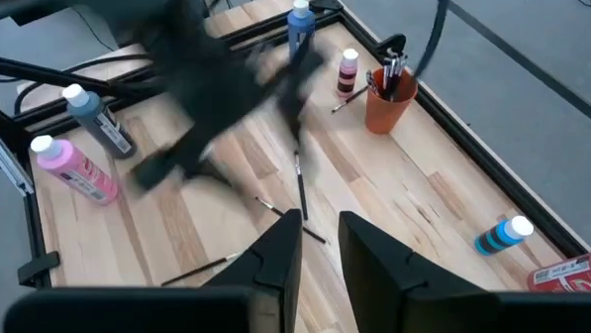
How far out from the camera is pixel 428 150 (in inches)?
23.63

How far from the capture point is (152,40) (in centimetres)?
20.1

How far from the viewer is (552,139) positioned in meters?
1.627

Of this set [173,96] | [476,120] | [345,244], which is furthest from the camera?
[476,120]

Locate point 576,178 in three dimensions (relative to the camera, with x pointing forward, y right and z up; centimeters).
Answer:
(151.9, 133.1, -5.8)

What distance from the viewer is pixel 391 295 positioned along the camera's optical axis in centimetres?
6.5

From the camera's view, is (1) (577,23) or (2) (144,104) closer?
(2) (144,104)

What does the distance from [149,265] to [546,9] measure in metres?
2.746

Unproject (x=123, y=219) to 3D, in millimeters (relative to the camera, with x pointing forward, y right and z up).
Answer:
(543, -295, -91)

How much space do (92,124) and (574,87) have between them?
230.5cm

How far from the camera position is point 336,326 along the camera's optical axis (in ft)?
1.509

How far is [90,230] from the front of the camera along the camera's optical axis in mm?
535

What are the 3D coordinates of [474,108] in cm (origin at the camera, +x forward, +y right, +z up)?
(172.9, 96.5, 31.2)

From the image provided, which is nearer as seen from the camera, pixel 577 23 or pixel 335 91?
pixel 335 91

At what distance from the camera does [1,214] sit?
4.483 ft

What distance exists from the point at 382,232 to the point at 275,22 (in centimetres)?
76.3

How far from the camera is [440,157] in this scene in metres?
0.592

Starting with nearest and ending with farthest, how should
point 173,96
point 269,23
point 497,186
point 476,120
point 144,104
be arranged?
point 173,96 < point 497,186 < point 144,104 < point 269,23 < point 476,120

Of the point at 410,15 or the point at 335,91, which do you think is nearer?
the point at 335,91

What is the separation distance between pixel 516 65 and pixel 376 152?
179.9 cm

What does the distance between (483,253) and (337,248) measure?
0.751 ft

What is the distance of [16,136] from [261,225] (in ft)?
1.654

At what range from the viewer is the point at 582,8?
2.103 metres
